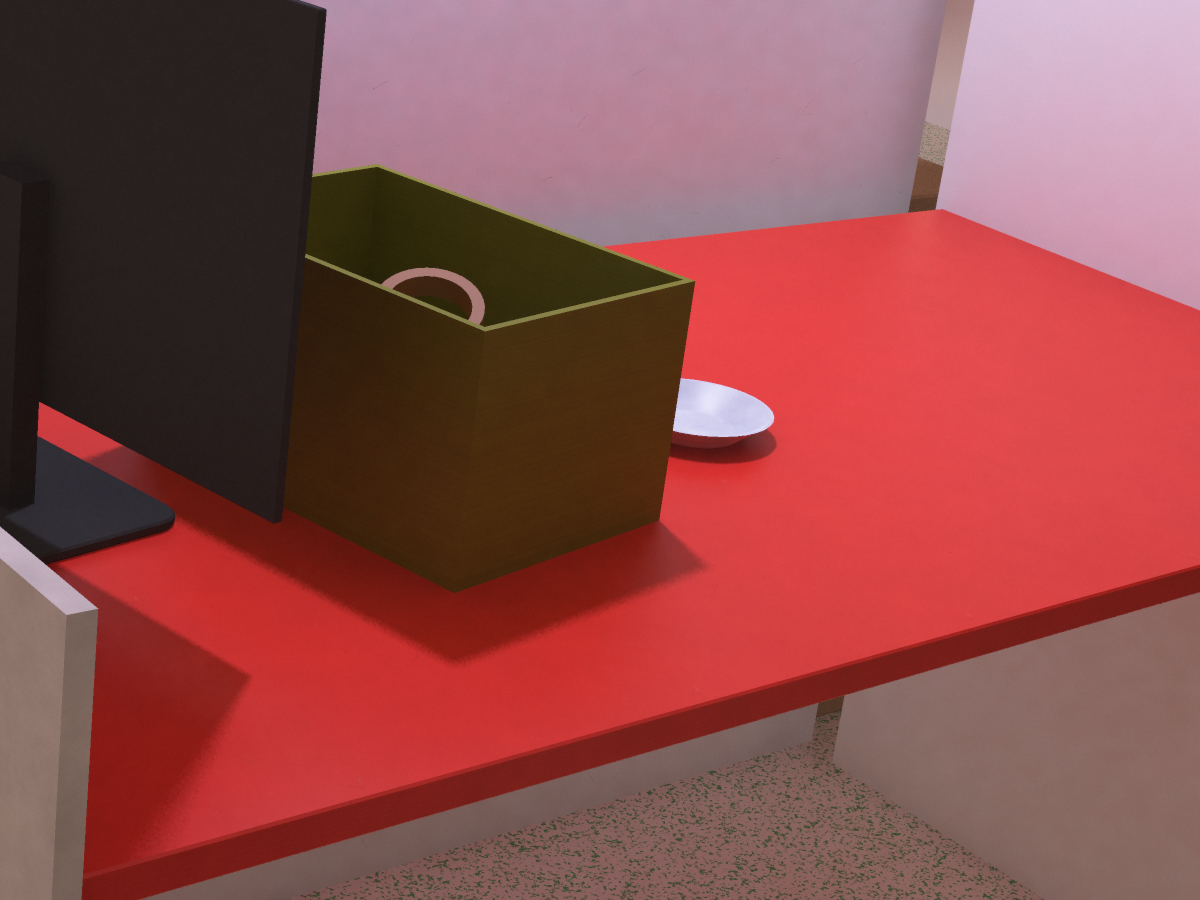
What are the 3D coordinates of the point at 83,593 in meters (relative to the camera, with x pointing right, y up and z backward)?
(-0.390, -0.108, -1.785)

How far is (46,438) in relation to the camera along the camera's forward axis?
205.5 cm

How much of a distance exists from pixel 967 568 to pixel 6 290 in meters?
0.840

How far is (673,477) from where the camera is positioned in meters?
2.161

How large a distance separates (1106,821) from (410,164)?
4.205 ft

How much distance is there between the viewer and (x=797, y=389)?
243.2cm

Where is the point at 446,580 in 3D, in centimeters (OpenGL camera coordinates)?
(-12.2, -10.3, -187.3)

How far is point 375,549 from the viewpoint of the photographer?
191.9cm

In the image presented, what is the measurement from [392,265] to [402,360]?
14.33 inches

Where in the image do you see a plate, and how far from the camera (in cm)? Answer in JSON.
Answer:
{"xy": [716, 415], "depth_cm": 231.5}

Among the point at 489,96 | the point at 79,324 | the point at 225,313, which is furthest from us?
the point at 489,96

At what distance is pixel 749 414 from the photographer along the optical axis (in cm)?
230.0

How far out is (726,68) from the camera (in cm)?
295.5

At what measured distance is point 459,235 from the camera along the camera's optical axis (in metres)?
2.139

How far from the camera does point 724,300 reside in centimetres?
268.6

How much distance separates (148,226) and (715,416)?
73.9cm

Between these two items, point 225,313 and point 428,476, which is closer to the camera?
point 225,313

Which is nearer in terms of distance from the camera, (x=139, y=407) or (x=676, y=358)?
(x=139, y=407)
